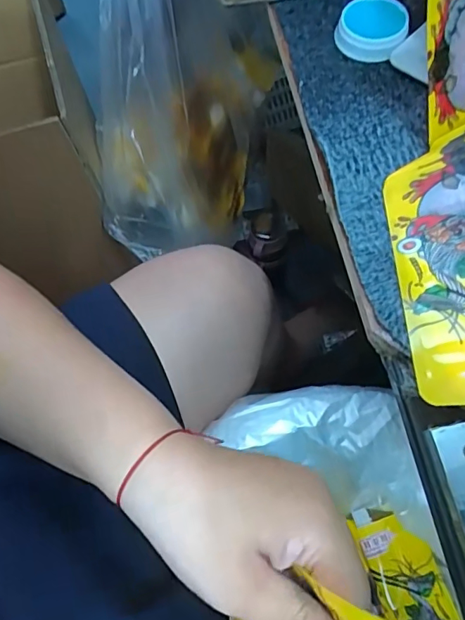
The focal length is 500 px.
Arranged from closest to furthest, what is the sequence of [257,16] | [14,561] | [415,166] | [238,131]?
[14,561] → [415,166] → [257,16] → [238,131]

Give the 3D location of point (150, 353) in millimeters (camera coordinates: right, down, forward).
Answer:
(-81, 43, 490)

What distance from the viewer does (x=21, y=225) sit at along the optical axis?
2.259 ft

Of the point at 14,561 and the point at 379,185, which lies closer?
the point at 14,561

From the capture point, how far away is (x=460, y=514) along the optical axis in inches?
11.22

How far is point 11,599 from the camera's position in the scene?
0.256m

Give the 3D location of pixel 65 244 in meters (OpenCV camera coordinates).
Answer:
(-0.241, -0.094, 0.728)

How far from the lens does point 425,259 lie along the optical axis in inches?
13.69

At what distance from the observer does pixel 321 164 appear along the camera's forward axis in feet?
1.286

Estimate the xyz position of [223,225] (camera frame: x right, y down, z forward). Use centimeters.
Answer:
(-1.5, -14.0, 84.0)

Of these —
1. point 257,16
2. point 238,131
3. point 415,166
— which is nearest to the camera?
point 415,166

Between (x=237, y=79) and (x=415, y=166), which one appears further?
(x=237, y=79)

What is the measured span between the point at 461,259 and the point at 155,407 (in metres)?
0.225

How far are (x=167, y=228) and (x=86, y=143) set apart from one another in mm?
175

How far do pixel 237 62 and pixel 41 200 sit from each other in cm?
36.3

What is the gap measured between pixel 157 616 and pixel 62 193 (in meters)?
0.534

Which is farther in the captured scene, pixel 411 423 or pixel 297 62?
pixel 297 62

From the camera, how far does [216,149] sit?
79.6 centimetres

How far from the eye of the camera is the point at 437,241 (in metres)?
0.348

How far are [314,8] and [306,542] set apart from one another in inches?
17.74

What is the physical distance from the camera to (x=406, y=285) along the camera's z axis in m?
0.342

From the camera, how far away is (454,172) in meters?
0.350

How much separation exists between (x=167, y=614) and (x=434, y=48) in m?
0.416
